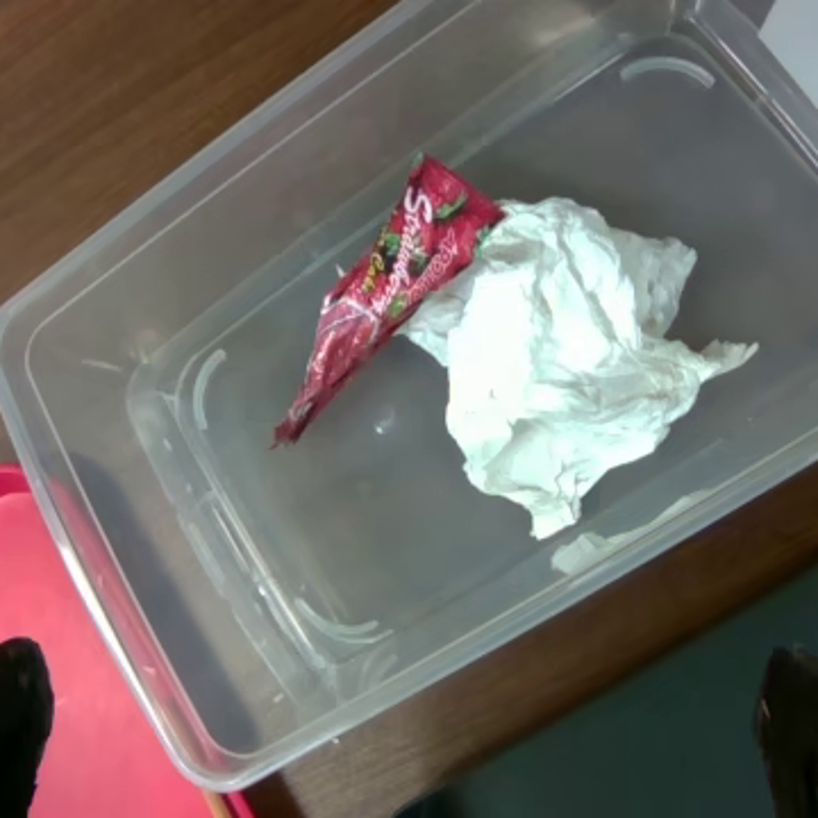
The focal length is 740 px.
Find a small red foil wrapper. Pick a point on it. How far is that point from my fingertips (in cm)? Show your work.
Where the fingertips would meet: pixel (401, 677), depth ≈ 9.5 cm
Small red foil wrapper: pixel (446, 214), depth ≈ 29.5 cm
Forward = object depth − fingertip depth = 29.5 − 9.5 = 20.0 cm
Right of the fingertips ≈ 1.8 cm
Down from the fingertips ≈ -11.2 cm
Total distance = √(forward² + right² + down²) = √(20.0² + 1.8² + (-11.2)²) = 23.0 cm
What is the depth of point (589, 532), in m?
0.30
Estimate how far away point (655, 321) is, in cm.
28.5
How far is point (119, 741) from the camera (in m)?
0.34
